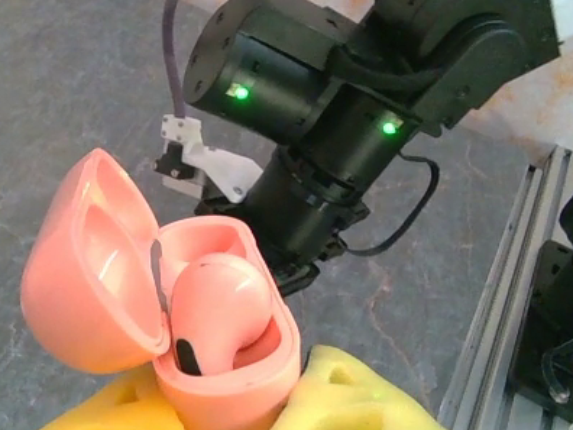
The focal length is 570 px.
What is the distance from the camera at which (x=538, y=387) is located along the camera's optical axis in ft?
1.536

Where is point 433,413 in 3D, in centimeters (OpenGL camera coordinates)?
(10.5, -14.3, -43.4)

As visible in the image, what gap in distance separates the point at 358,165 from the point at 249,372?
0.789 ft

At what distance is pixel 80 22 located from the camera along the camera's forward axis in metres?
0.728

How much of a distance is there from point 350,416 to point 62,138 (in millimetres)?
542

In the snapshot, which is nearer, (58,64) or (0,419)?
(0,419)

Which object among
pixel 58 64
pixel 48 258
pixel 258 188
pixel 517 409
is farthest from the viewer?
pixel 58 64

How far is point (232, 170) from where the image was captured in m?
0.378

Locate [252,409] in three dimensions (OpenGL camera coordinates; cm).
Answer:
(-0.5, -2.5, -7.5)

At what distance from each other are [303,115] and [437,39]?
0.070m

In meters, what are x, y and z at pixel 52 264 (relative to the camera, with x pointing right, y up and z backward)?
(-0.029, -0.006, -0.068)

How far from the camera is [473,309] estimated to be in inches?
20.56

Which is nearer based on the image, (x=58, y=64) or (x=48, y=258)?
(x=48, y=258)

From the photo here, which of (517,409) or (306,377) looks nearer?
(306,377)

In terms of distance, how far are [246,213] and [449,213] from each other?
0.331 m

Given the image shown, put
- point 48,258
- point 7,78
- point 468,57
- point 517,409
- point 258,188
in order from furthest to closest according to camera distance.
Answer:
point 7,78, point 517,409, point 258,188, point 468,57, point 48,258

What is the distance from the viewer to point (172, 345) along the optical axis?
0.079m

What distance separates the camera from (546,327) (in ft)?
1.689

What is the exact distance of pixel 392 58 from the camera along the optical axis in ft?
0.935

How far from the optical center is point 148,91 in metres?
0.646

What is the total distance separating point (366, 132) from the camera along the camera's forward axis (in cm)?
29.8

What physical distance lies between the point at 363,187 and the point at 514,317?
0.279 metres

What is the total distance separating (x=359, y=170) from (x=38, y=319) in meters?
0.253
